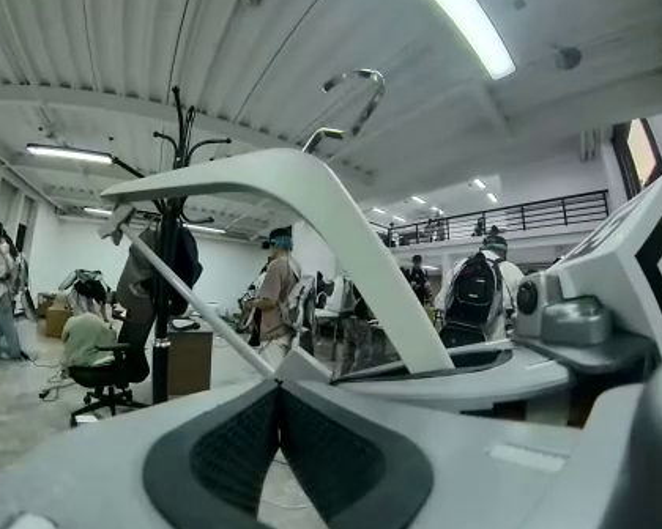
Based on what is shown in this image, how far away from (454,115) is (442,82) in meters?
0.488

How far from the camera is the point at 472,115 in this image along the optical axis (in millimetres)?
2060

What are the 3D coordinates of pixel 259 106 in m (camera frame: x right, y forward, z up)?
(-0.649, 2.047, 1.598)

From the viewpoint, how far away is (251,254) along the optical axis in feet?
15.059

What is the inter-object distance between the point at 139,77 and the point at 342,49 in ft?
5.801

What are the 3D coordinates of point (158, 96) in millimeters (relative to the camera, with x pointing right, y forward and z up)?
(-1585, 1637, 1686)

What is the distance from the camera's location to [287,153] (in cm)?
15.6

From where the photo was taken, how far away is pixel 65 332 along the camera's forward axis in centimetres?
105.7

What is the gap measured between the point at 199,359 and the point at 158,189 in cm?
194.5

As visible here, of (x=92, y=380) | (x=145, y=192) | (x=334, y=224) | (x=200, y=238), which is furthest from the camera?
(x=200, y=238)

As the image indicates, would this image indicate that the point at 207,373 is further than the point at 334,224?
Yes

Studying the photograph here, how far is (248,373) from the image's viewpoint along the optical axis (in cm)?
262.1

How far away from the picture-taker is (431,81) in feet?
5.636

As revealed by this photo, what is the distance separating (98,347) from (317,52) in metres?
2.609

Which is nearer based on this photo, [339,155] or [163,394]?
[163,394]

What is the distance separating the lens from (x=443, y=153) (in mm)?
2790

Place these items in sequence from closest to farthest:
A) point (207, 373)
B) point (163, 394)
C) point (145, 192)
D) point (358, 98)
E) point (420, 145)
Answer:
point (145, 192) → point (163, 394) → point (207, 373) → point (358, 98) → point (420, 145)

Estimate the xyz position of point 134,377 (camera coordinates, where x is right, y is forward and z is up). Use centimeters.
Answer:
(-143.1, 129.5, -87.2)

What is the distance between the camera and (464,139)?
2.470 m

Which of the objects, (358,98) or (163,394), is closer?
(163,394)

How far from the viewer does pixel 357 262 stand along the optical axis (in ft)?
0.424

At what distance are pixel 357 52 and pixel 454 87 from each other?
885mm
